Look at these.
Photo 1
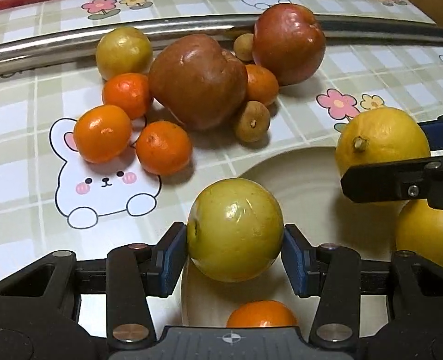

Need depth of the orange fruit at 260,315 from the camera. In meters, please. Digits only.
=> 0.134
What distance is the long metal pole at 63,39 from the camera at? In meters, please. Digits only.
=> 0.261
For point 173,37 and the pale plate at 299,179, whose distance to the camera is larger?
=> point 173,37
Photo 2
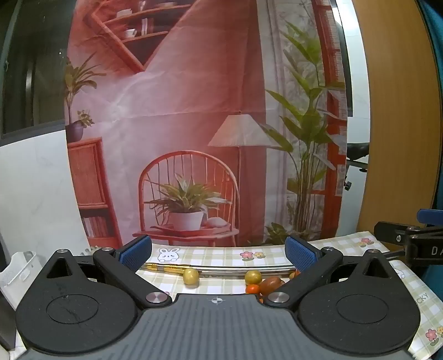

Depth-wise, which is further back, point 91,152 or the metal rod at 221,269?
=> point 91,152
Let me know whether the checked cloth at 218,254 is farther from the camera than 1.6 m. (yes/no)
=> No
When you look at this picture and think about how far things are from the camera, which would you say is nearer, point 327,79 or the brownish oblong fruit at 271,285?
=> brownish oblong fruit at 271,285
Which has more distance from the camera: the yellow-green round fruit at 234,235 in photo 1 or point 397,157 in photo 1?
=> point 397,157 in photo 1
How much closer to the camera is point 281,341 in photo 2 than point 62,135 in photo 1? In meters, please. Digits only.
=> 0.193
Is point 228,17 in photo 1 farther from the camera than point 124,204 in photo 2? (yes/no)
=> No
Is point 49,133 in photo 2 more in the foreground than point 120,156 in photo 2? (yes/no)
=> No
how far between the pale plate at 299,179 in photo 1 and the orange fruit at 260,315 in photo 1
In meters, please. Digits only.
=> 0.106
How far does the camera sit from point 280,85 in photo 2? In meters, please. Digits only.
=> 0.731
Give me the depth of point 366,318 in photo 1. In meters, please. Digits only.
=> 0.170
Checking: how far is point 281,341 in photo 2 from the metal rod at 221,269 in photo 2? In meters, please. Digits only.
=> 0.565
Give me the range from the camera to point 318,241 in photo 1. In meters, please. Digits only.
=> 0.202
